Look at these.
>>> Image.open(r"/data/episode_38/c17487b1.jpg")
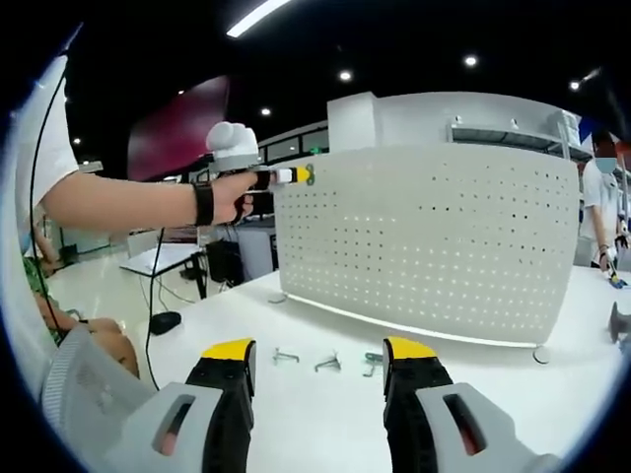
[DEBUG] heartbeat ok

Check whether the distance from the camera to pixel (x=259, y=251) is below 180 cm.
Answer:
No.
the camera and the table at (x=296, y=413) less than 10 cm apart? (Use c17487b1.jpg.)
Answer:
No.
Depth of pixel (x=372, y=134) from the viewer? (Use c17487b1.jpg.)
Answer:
238.3 cm.
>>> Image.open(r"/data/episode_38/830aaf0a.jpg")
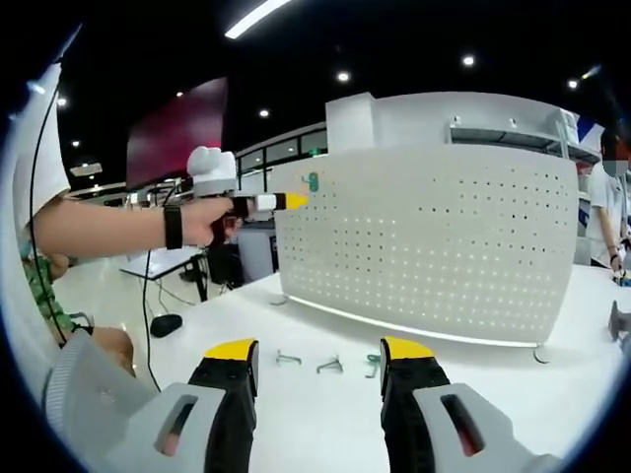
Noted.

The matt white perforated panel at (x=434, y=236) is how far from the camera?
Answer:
33.2 cm.
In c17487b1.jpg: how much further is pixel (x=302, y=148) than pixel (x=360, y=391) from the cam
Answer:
368.7 cm.
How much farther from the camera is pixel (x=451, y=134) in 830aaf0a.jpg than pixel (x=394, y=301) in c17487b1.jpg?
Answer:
128.4 cm.
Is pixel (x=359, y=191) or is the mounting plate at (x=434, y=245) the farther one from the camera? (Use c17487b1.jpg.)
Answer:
Pixel (x=359, y=191).
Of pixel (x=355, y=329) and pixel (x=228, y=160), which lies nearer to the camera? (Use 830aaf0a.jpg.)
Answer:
Pixel (x=228, y=160).
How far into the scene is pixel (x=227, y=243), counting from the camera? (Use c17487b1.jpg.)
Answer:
253.8 cm.
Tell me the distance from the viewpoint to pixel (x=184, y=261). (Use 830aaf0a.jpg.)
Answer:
62.4 cm.
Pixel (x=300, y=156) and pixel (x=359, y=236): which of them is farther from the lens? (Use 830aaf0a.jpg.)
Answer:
Pixel (x=300, y=156).
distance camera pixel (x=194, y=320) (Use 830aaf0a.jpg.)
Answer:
44.7 cm.
